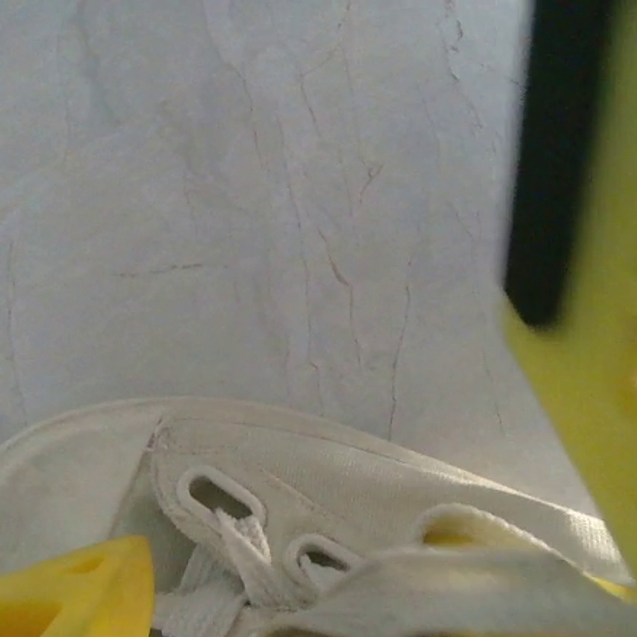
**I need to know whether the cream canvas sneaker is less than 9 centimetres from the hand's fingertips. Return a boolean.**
True

